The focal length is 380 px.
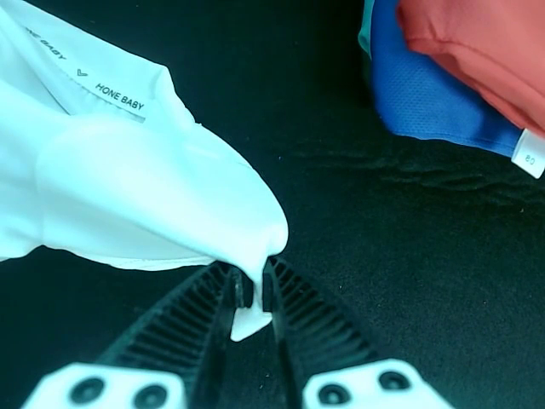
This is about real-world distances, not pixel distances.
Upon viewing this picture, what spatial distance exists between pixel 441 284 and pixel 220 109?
0.540ft

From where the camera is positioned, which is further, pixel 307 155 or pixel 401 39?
pixel 307 155

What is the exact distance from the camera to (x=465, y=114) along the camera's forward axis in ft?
0.554

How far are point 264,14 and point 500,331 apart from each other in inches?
9.23

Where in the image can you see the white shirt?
(128, 188)

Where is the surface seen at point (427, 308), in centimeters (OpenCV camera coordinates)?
(8.7, 6.1, 22.8)

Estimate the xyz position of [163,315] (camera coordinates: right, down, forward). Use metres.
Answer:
(-0.029, 0.028, 0.097)

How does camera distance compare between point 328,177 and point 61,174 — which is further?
point 328,177

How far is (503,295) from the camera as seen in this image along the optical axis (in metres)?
0.233

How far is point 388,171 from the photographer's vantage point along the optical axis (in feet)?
0.746

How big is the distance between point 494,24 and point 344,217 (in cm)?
12.1

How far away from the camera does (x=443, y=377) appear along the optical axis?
22.7 cm

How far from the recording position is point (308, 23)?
0.226m

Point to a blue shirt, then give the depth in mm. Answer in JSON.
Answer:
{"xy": [434, 102], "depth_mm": 167}

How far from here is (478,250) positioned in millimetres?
232

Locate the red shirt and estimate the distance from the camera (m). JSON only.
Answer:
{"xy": [485, 51], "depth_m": 0.135}

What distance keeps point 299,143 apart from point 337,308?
0.448ft

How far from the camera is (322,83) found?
225 millimetres

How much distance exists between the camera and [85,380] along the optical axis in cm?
7.3

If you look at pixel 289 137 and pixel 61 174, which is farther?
pixel 289 137
